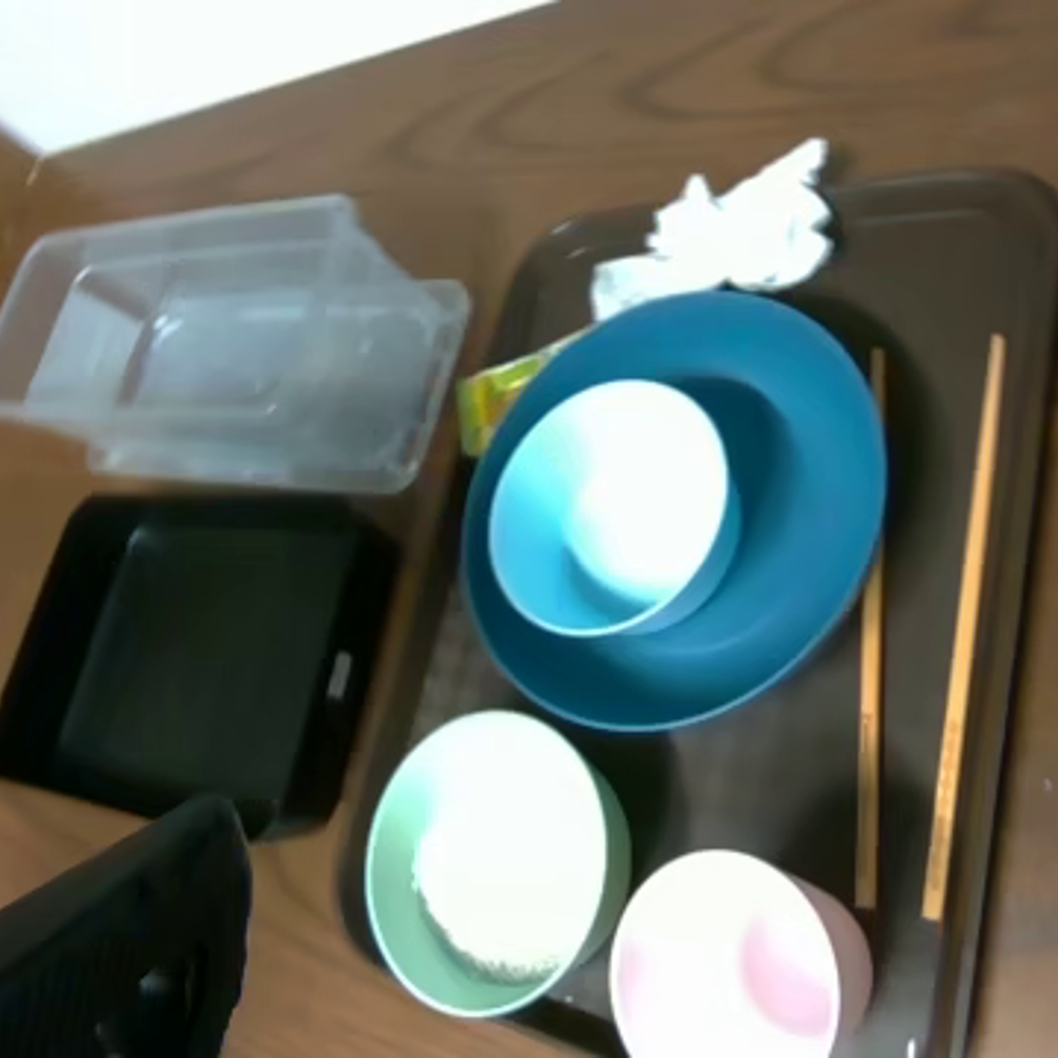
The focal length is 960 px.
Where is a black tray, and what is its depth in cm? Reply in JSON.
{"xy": [944, 274], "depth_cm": 43.9}
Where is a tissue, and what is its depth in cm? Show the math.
Location: (745, 239)
Edge pixels: (595, 276), (825, 205)
Size in the image = sqrt((825 - 595)^2 + (276 - 205)^2) = 241 px
Real size ≈ 11.7 cm
Depth = focal length * real size / size in the image = 960 * 11.7 / 241 = 46.6 cm
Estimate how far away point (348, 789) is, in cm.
49.0
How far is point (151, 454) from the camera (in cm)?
65.4
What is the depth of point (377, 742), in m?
0.492
